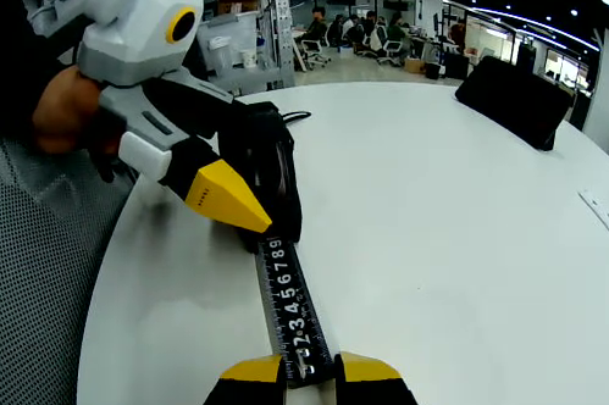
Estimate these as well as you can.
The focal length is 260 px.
Input: I'm curious how wide the tape measure seen at (297, 336) is. Use metres.
Output: 0.025m
Input: What's the distance from my viewpoint to the tape measure seen at (297, 336) in metres?
Output: 0.121m
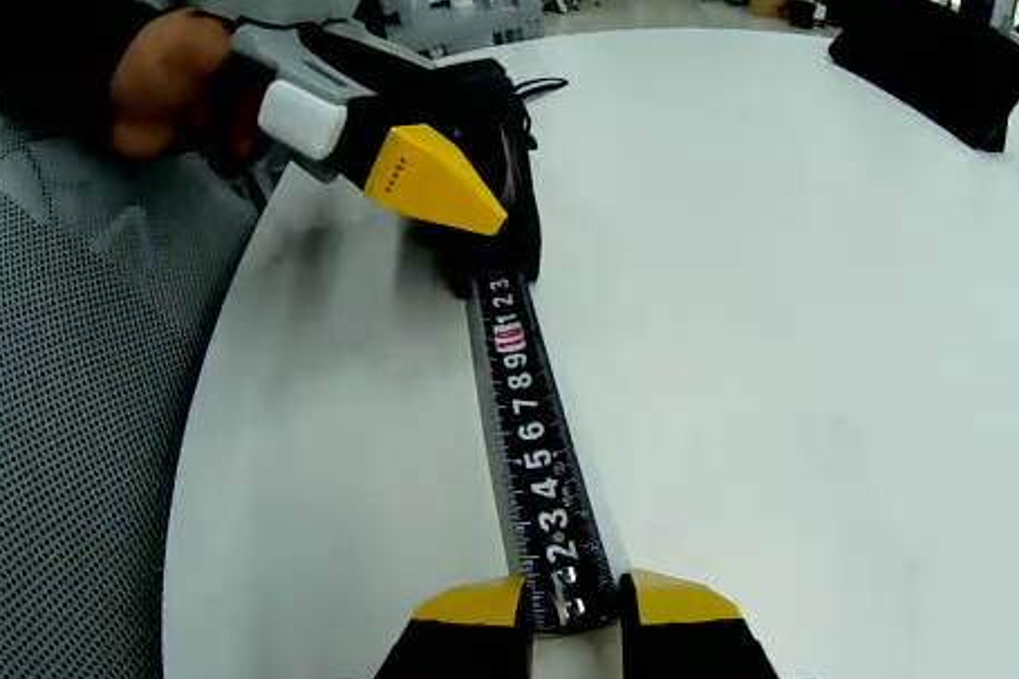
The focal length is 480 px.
Input: I'm curious how wide the black tape measure seen at (552, 532) is. Use metres.
Output: 0.024m
Input: What's the distance from my viewpoint to the black tape measure seen at (552, 532) in metres?
Output: 0.124m
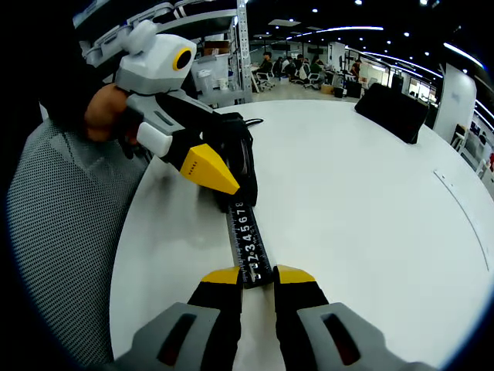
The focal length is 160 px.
Input: What's the distance from my viewpoint to the black tape measure seen at (252, 260) in metres?
Output: 0.115m
